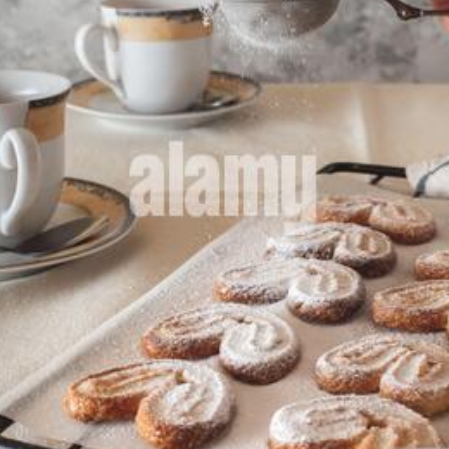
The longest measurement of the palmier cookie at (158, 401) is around 3.0 inches.
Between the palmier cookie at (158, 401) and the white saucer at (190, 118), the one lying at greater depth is the white saucer.
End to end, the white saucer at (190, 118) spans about 5.9 inches.
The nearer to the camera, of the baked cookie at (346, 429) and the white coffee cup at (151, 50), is the baked cookie.
